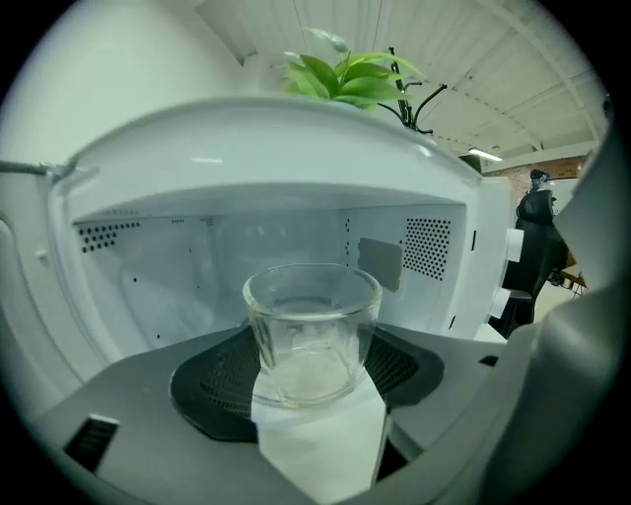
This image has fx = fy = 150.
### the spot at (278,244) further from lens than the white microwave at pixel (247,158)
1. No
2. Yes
2. Yes

